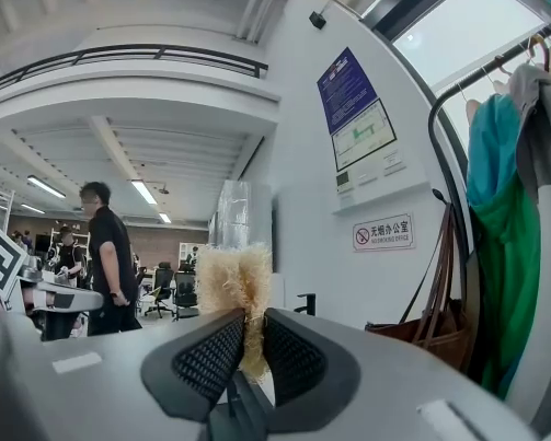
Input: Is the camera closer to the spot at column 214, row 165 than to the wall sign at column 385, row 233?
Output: no
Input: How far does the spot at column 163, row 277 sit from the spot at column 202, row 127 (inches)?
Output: 128.9 inches
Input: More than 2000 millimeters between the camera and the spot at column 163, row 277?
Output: yes
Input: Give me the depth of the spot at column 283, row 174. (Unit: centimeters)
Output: 131.1 centimeters
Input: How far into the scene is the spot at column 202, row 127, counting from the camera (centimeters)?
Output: 177.2 centimeters
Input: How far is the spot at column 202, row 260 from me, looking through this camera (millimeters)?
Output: 110 millimeters
